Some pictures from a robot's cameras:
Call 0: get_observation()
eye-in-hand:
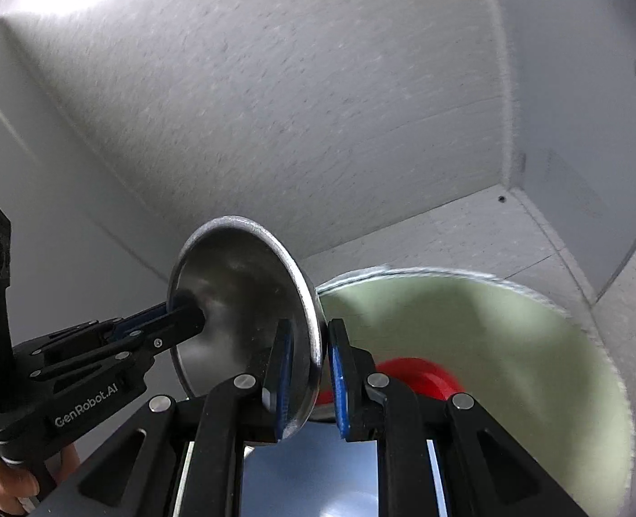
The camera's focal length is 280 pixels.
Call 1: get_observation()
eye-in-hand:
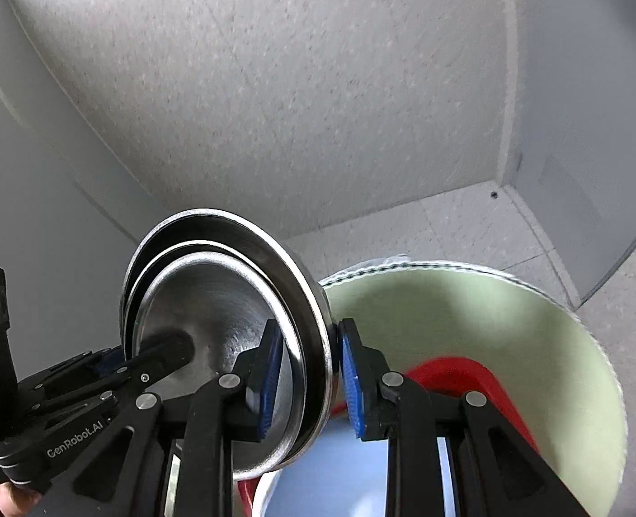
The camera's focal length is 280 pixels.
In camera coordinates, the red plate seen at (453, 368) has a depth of 0.177 metres.
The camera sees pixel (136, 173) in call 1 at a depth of 1.060 metres.
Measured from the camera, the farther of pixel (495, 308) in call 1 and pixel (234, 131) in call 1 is pixel (234, 131) in call 1.
